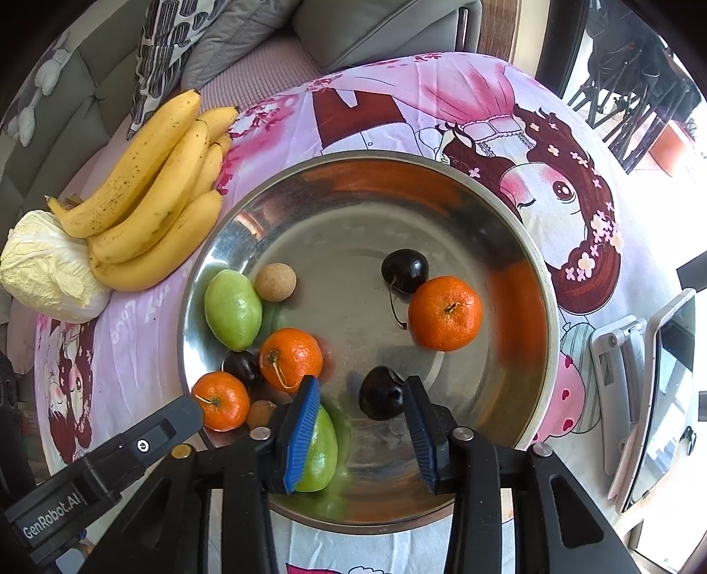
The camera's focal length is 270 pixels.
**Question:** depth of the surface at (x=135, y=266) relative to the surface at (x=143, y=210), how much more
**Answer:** 28 millimeters

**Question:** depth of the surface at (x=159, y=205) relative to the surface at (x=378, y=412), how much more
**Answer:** 25 millimeters

